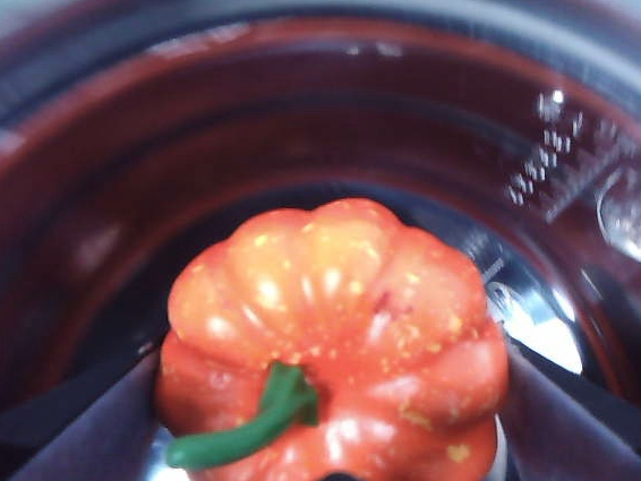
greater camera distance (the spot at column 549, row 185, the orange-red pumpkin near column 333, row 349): the spot at column 549, row 185
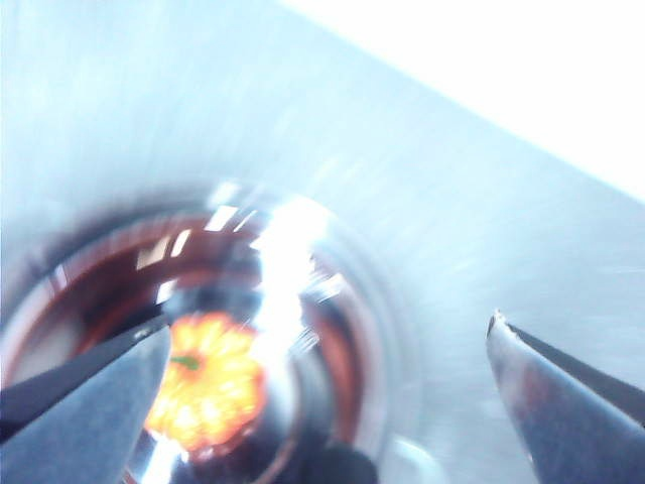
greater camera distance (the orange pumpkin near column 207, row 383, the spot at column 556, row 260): the spot at column 556, row 260
